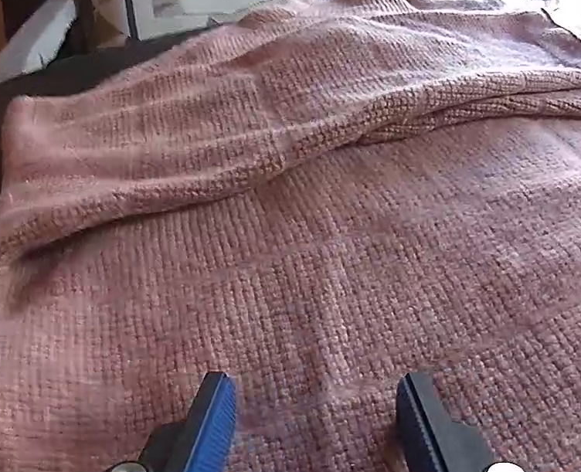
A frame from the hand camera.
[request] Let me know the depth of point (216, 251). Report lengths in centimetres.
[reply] 17.1
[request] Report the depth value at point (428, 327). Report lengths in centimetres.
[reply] 13.7
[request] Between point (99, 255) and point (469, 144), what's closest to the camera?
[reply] point (99, 255)
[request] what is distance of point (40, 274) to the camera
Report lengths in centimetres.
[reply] 16.9
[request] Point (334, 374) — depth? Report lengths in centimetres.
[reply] 12.9
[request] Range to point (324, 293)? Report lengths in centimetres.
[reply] 15.1
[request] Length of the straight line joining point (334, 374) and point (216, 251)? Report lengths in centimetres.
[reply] 6.6
